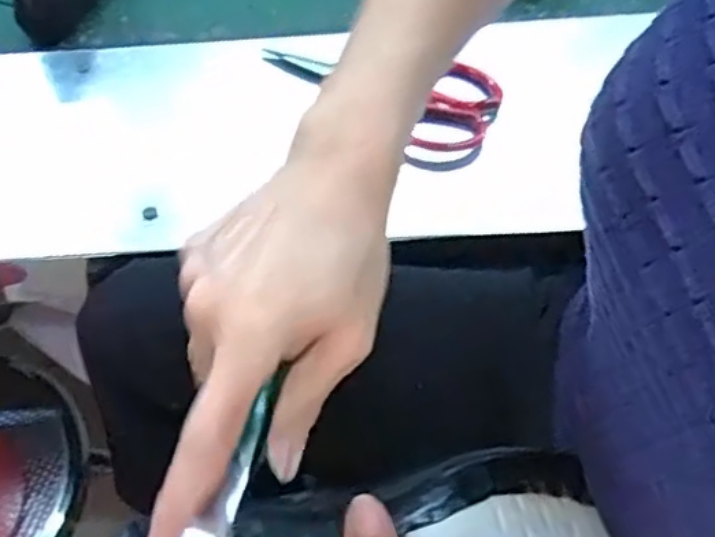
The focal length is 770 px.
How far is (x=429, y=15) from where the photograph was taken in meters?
0.31

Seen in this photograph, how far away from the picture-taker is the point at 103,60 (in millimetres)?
663

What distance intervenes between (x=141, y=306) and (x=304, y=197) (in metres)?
0.32

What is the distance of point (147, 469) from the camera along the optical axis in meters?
0.68

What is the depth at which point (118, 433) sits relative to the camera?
65.1 centimetres

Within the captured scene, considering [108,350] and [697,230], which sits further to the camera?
[108,350]

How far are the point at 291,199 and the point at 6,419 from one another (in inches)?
23.32

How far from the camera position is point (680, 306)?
0.21 metres

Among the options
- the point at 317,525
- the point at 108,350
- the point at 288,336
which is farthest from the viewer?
the point at 108,350

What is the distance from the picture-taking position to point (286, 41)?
668 millimetres

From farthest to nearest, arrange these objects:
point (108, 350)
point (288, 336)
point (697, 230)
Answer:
point (108, 350)
point (288, 336)
point (697, 230)

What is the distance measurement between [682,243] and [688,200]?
0.44 inches

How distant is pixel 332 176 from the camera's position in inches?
11.52

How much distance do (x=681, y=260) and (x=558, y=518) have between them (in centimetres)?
16.9

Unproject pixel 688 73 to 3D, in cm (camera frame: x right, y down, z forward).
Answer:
(8.3, -5.0, 20.6)

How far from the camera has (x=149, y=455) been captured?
2.196 ft

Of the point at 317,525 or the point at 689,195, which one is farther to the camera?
the point at 317,525

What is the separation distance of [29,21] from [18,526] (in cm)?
47.2

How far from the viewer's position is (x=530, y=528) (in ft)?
1.10

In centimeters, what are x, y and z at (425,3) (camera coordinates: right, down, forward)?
(2.7, -11.0, 32.0)

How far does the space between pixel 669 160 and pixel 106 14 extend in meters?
0.64

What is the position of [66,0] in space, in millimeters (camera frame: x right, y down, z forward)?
(-268, -247, 674)
